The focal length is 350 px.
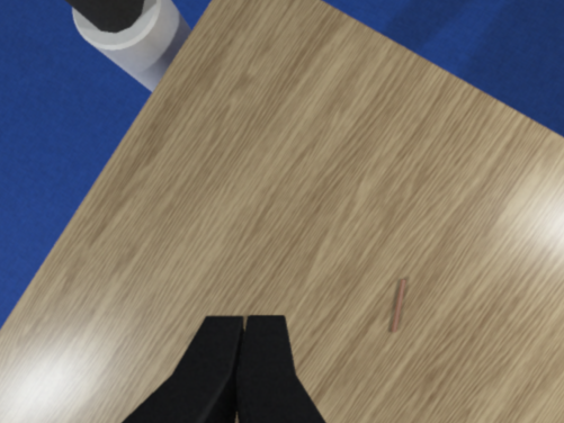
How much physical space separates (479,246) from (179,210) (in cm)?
27.0

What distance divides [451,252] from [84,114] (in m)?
1.420

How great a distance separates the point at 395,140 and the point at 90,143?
1.315 meters

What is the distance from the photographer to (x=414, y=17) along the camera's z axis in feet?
3.927

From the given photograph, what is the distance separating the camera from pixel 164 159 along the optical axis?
1.113 ft

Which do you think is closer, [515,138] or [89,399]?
[515,138]

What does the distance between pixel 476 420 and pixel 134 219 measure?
13.85 inches

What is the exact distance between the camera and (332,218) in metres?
0.317

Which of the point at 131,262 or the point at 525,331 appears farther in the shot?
the point at 131,262

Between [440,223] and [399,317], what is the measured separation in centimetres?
9.0

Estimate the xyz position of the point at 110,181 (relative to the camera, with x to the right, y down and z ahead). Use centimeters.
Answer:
(-16.8, -2.9, 34.5)

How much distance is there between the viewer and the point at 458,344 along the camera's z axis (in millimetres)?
299

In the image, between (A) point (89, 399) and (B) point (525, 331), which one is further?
(A) point (89, 399)

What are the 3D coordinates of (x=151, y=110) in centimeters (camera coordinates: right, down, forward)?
(-12.7, -9.8, 34.3)

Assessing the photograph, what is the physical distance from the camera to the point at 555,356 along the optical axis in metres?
0.289

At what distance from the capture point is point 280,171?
1.065ft

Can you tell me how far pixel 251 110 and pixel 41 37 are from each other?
1496 millimetres

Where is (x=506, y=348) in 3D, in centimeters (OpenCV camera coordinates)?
(18.8, 11.5, 29.4)

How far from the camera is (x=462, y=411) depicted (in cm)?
29.6

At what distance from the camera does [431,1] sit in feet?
3.912

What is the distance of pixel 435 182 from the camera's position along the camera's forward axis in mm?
307
